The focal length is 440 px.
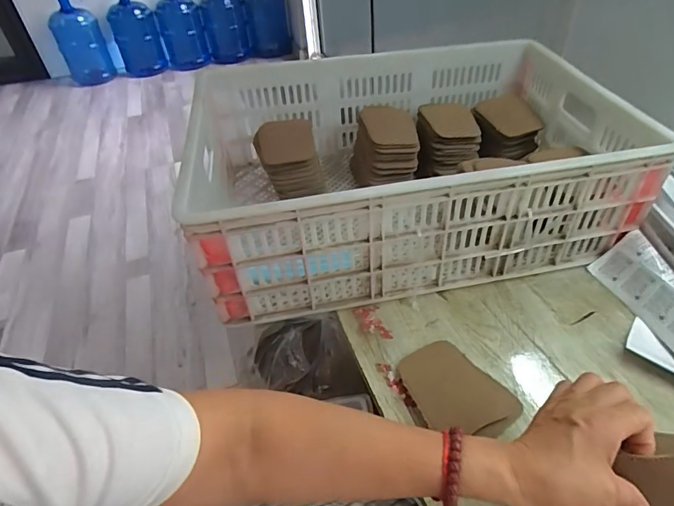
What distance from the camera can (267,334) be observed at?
1015 mm

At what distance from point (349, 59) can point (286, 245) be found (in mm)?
443

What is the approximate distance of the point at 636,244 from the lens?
588 mm

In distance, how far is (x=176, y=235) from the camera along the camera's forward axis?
186.6 centimetres

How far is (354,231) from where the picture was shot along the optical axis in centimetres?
52.0

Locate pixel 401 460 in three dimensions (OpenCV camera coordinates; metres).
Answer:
(0.046, 0.147, 0.310)

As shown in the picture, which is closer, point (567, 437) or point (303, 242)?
point (567, 437)

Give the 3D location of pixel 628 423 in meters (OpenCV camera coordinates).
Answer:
(0.216, 0.126, 0.314)

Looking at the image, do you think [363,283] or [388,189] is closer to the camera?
[388,189]

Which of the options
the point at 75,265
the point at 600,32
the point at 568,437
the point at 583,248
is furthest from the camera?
the point at 75,265

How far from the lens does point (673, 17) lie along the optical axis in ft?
3.044

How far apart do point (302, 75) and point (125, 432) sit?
708mm

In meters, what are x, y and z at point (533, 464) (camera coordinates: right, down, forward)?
(0.138, 0.147, 0.301)

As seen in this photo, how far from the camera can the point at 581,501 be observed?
294 millimetres

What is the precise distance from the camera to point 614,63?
41.42 inches

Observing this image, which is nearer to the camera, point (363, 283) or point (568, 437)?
point (568, 437)

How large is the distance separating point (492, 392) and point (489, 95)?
63.3 cm

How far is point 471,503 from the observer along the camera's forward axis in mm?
411

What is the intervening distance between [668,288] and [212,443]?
560mm

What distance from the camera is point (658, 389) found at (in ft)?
1.574

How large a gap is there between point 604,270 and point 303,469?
51.9 centimetres

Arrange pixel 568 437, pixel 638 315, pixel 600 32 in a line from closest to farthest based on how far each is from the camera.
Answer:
pixel 568 437
pixel 638 315
pixel 600 32

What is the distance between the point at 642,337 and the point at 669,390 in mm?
71
